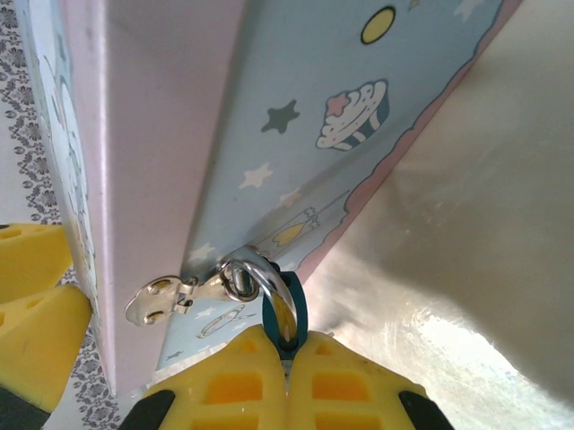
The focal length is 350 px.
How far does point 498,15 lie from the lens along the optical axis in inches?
2.61

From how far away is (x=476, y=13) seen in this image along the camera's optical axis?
63 millimetres

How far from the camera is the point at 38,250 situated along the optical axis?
6.96 inches

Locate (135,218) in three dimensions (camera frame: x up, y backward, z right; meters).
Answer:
(0.000, -0.063, -0.027)

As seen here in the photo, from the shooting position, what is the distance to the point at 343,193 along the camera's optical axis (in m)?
0.095

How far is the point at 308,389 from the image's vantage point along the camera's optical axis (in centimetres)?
6.5

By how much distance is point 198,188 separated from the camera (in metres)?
0.065

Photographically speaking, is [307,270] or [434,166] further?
[307,270]

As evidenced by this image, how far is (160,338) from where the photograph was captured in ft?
0.381

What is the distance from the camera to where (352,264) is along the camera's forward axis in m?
0.120

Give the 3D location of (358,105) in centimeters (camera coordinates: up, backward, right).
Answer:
(2.2, -6.8, 1.4)

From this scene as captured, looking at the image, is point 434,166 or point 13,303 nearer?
point 434,166

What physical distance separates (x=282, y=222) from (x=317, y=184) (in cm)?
1.4

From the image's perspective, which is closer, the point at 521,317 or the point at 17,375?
the point at 521,317

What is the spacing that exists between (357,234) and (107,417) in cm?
87.8

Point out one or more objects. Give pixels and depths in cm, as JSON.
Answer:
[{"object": "padlock", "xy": [296, 309], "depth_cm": 8.8}, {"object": "silver hasp", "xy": [171, 298], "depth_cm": 9.4}]

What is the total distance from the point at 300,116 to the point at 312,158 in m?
0.013
